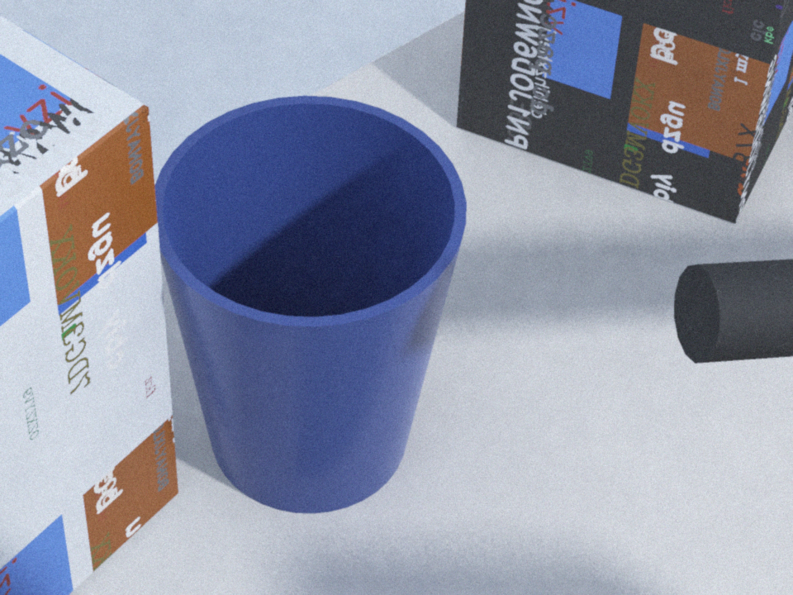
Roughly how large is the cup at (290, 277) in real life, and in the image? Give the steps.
True span ~ 11.2 cm
Edges: (234, 485), (339, 99)
Span in pixels = sqrt((339 - 234)**2 + (485 - 99)**2) = 400 px
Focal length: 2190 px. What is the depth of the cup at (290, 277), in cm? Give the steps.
Distance from the camera = focal length * true span / span in pixels = 2190 * 11.2 / 400 = 61.3 cm
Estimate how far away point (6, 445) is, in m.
0.52
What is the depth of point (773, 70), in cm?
63.9
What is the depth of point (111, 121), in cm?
48.9
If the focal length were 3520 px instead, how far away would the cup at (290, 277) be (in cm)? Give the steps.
Distance from the camera = focal length * true span / span in pixels = 3520 * 11.2 / 400 = 98.6 cm
